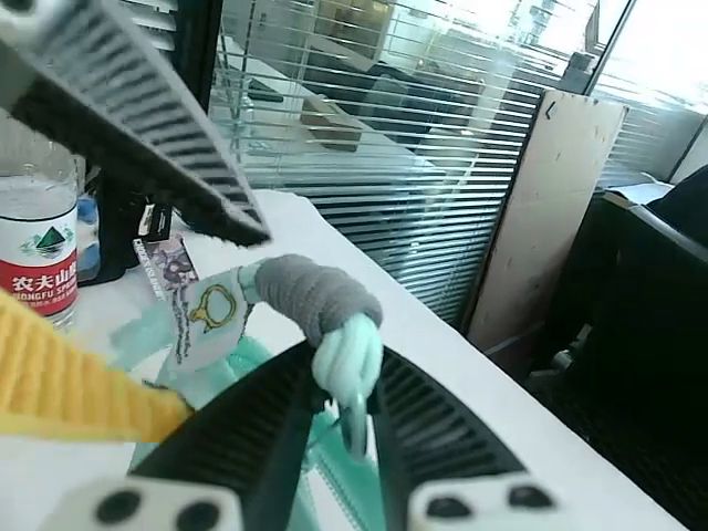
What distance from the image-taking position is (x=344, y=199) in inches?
36.36

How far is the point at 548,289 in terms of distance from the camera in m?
1.326

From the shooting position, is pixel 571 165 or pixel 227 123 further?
pixel 571 165

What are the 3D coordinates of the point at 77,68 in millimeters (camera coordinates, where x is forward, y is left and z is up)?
(97, 55, 38)

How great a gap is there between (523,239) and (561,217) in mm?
129

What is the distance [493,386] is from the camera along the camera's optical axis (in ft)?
1.702

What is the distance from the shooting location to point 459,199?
1110 millimetres

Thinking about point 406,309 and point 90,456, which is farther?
point 406,309

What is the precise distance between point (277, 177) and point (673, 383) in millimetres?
622

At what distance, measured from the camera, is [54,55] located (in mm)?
94

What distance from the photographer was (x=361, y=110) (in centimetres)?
85.8

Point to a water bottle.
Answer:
(33, 237)

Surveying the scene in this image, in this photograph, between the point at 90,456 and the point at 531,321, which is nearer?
the point at 90,456

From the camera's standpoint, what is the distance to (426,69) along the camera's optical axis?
89.0 centimetres

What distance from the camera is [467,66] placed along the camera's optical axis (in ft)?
3.077

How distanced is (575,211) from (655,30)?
0.455 metres

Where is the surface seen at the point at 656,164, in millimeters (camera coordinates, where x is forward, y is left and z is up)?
(1528, -892, 309)

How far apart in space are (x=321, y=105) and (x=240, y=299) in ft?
2.342
